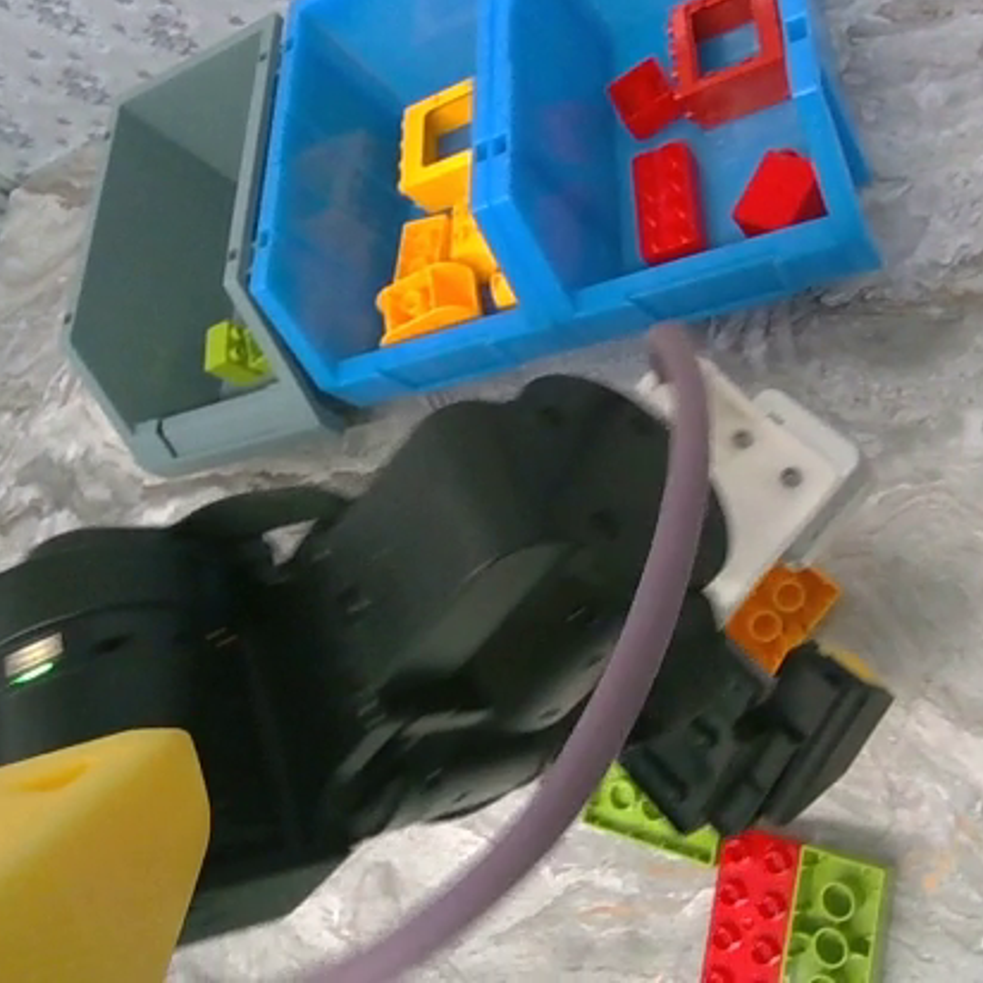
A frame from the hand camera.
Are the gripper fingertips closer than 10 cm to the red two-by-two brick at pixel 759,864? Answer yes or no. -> no
